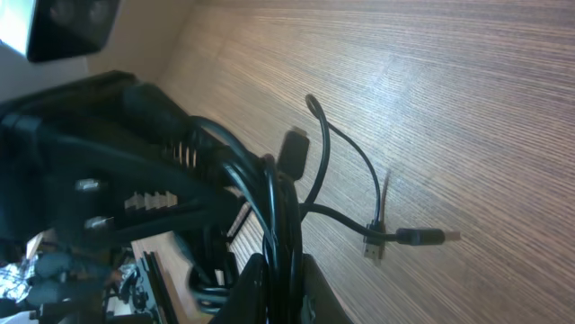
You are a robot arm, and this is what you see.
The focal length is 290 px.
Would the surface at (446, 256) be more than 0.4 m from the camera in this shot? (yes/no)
no
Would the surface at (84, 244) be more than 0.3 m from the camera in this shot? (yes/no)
no
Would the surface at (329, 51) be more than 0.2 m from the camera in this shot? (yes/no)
yes
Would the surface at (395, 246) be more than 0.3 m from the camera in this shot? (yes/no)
no
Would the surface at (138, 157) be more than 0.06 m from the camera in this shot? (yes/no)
yes
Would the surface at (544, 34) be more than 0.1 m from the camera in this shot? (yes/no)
yes
